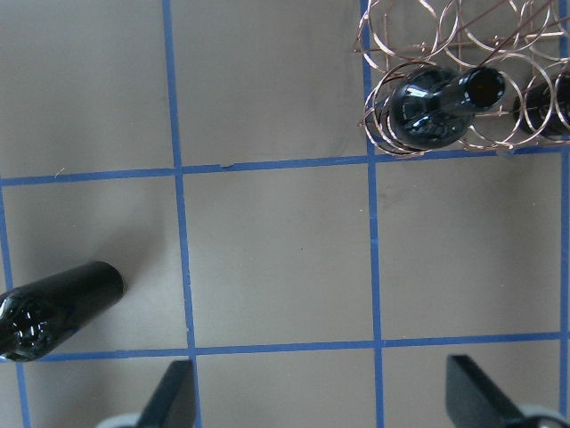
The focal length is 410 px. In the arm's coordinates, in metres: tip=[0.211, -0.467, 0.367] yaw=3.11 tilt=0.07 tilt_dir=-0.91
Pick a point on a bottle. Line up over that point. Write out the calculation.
Bottle: pixel (44, 311)
Going straight down, the gripper lands at: (311, 248)
Error right in the picture: about -0.253 m
Error up in the picture: about -0.038 m
Picture right, in the arm's axes = (cos(yaw), sin(yaw)) = (cos(3.11), sin(3.11)) = (-1.000, 0.032)
Picture up, in the arm's axes = (-sin(yaw), cos(yaw)) = (-0.032, -1.000)
Move = error right * picture right + error up * picture up = -0.253 * (-1.000, 0.032) + (-0.038) * (-0.032, -1.000) = (0.254, 0.030) m
Target = tip + move = (0.211, -0.467) + (0.254, 0.030) = (0.465, -0.437) m
Length of the move = sqrt(0.254^2 + 0.030^2) = 0.256 m
Lined up to begin with (within 0.02 m)? 0.256 >= 0.02, so no
